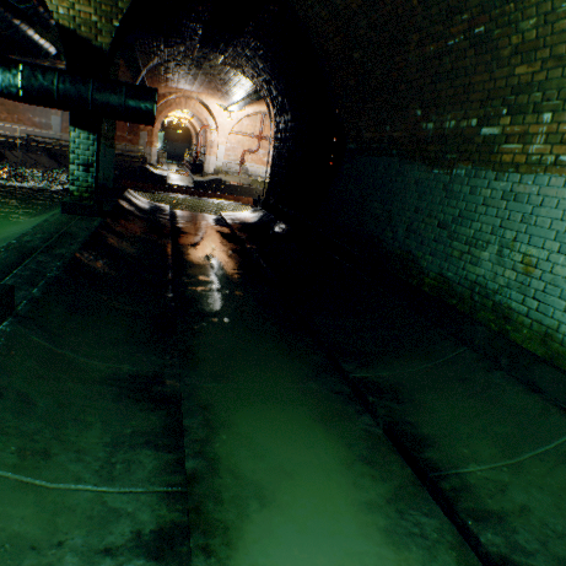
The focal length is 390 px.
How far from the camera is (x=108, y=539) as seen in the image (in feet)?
6.14

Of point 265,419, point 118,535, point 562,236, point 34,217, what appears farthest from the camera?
point 34,217

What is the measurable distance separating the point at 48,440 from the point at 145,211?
8.71 metres

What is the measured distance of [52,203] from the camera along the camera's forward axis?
361 inches

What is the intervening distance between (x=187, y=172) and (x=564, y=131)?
2938 centimetres

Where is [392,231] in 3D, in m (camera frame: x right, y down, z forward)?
(1.64, -0.79, 6.03)

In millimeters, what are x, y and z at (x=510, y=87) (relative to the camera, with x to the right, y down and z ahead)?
(2299, -1992, 4069)

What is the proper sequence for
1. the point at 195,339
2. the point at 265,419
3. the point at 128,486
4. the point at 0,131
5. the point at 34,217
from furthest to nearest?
1. the point at 0,131
2. the point at 34,217
3. the point at 195,339
4. the point at 265,419
5. the point at 128,486

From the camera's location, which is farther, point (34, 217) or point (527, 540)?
point (34, 217)

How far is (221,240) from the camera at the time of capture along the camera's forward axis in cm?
940

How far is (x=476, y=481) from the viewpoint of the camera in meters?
2.79

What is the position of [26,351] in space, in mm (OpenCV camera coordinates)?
(-1862, 496, 2766)

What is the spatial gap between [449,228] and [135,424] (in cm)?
409

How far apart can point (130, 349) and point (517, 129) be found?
4.33 m

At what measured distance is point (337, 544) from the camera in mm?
2272

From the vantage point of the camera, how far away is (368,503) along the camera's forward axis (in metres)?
2.60

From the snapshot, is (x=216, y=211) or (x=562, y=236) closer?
(x=562, y=236)

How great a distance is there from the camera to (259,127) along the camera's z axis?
26.3 metres

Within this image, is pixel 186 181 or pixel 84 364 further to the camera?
pixel 186 181

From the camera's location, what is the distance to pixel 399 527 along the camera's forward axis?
247 centimetres

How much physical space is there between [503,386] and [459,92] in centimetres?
337

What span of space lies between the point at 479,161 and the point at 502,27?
1.29 m

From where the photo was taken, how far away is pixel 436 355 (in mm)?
4275
